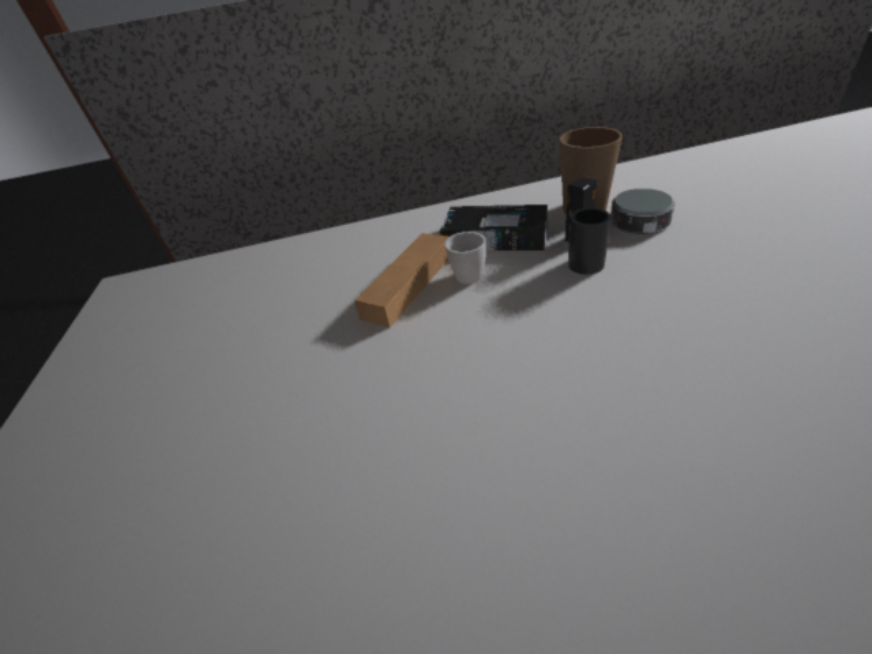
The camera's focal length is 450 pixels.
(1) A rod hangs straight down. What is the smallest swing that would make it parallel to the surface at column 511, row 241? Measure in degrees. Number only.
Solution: 0
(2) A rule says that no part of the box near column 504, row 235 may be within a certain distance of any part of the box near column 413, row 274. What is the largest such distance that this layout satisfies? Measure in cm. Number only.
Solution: 1
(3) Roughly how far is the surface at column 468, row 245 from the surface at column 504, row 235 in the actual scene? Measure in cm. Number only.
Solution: 6
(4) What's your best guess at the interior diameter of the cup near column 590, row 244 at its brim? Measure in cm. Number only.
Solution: 4
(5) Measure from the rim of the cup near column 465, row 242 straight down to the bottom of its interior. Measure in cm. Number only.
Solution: 5
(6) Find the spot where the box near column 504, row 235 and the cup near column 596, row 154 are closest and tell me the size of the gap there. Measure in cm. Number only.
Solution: 4
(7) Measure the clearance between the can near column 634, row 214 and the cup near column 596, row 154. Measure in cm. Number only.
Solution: 1
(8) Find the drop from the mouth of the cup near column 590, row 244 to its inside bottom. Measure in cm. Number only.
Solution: 7
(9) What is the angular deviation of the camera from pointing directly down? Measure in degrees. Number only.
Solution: 50
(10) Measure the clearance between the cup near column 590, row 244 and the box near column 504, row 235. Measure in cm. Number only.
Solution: 4
